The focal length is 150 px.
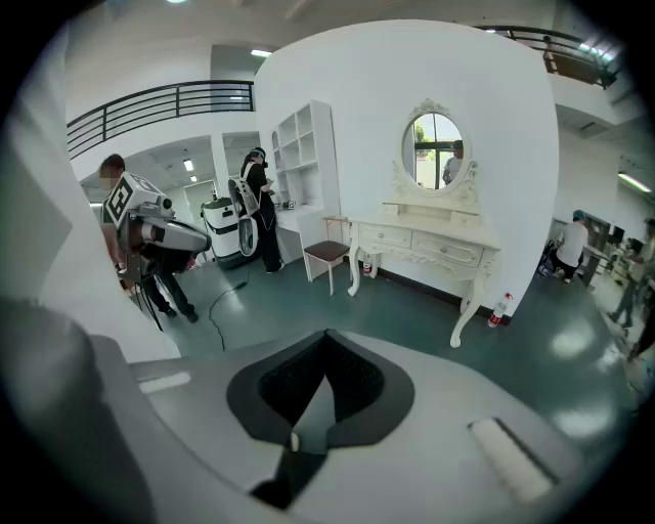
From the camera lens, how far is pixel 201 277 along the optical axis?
6.801 feet

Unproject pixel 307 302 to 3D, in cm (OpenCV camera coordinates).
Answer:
(-19.2, 42.0, 144.4)

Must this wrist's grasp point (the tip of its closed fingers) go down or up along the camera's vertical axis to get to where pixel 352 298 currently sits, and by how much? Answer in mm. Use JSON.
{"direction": "down", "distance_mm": 326}

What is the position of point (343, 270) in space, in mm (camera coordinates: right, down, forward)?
(193, 148, 1882)

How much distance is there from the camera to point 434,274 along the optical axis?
48.83 inches

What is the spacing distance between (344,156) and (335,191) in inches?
15.90

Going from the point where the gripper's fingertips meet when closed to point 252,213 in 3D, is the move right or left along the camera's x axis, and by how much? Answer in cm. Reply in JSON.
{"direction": "left", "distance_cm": 78.9}

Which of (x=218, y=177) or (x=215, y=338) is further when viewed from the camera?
(x=218, y=177)

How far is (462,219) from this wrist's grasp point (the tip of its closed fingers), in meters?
1.085

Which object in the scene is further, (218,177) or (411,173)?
(218,177)

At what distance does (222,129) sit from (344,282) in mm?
3550

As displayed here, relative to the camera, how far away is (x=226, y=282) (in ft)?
6.181

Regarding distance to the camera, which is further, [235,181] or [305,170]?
[305,170]

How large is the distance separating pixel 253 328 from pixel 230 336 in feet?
0.693

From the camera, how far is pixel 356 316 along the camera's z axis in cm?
122.9

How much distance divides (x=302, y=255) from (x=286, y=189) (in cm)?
98.6

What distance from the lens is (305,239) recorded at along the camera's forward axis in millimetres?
1586

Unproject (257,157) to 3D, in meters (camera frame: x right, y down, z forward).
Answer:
(-0.791, -1.147, 1.476)

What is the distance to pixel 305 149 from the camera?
1.521m

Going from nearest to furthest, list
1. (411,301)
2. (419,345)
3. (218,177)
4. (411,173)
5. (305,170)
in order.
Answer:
(419,345) → (411,173) → (411,301) → (305,170) → (218,177)

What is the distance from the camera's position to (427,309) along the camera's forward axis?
117.3 cm

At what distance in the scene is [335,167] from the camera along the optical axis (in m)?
1.577

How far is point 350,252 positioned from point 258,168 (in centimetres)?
130.9

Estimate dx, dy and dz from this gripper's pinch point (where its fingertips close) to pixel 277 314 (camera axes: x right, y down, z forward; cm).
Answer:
(-44.5, 45.8, 122.0)

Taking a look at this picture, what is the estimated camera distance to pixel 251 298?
156.1 cm

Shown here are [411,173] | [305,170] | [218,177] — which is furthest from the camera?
[218,177]

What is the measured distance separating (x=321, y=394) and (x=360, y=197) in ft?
5.472
